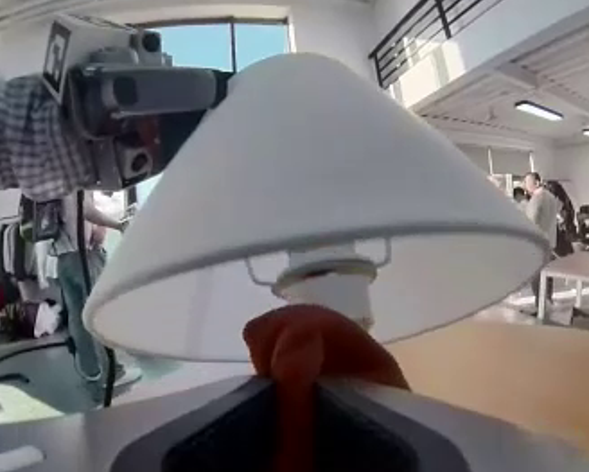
For the point at (496, 87) versus the point at (500, 158), the deeper object is the point at (500, 158).
The direct distance between the point at (476, 119) and the point at (140, 133) works out to 4.51 metres.
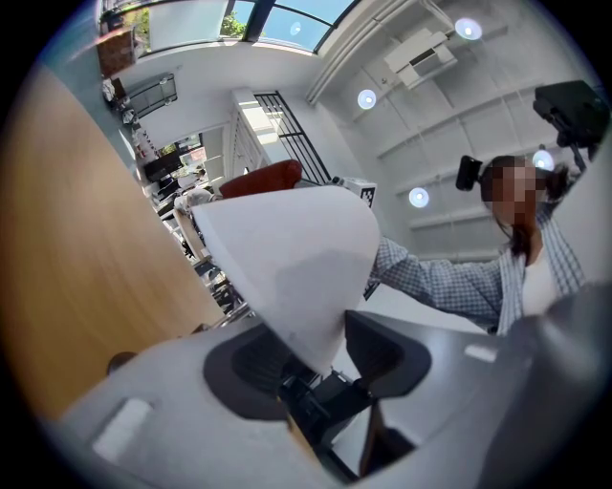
For the point at (429, 153) versus the shade near (296, 257), the deeper object is the point at (429, 153).
The direct distance between the point at (378, 311) and the shade near (296, 257) works out to 3.27 metres.
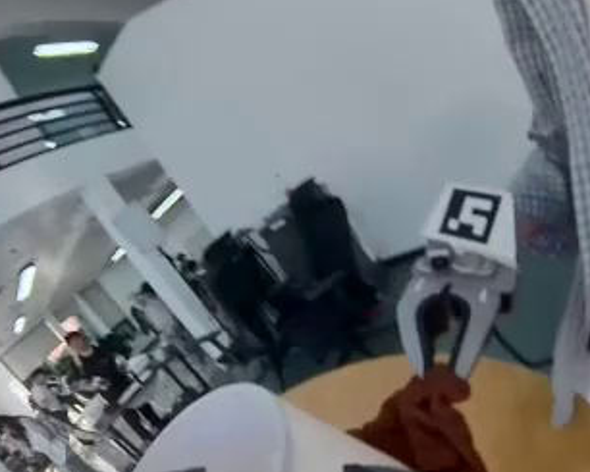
For the point at (172, 340) versus the cloth near (427, 424), the deeper object is the point at (172, 340).
The direct distance between the cloth near (427, 424) and the point at (319, 311) works out to 1.44 metres.
